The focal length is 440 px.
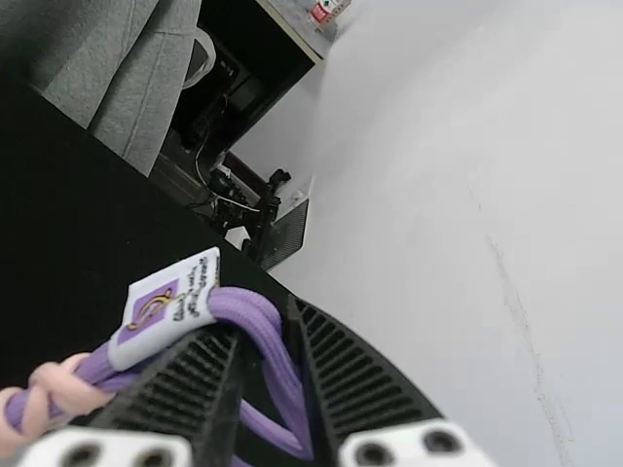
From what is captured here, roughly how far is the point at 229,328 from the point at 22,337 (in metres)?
0.335

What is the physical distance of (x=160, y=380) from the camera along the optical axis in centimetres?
8.9

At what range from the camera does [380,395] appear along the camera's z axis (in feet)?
0.290

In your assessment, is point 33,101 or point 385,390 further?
point 33,101

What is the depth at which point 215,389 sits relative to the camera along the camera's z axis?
9.0 cm

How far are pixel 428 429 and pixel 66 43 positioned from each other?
25.61 inches

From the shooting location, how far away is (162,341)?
0.109 meters

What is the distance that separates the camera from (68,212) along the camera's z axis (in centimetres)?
44.1

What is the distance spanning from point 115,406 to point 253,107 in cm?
183.7

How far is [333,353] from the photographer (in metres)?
0.099

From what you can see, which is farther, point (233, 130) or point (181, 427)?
point (233, 130)

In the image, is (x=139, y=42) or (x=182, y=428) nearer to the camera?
(x=182, y=428)

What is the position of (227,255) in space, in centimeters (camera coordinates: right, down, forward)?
(-12.3, 2.9, 58.8)

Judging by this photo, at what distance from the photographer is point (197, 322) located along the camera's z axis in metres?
0.107

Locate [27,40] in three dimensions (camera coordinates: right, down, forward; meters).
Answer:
(-0.367, -0.244, 0.550)

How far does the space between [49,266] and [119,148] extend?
0.302 m

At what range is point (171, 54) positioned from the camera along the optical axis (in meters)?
0.605

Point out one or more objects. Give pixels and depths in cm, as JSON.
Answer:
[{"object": "paper tag", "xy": [170, 307], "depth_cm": 11.2}]
